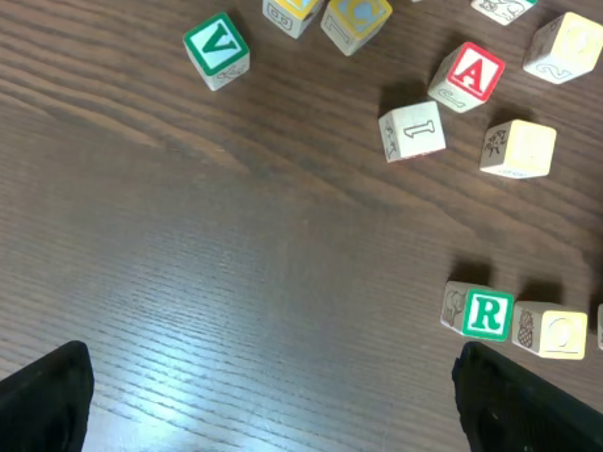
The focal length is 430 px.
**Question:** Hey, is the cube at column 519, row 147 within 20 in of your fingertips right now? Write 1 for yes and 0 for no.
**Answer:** 1

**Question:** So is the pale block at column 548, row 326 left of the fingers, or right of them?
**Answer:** Right

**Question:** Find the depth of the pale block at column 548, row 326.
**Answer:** 10.4 in

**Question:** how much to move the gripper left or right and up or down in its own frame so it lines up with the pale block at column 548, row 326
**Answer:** Right 6.9 in and down 4.2 in

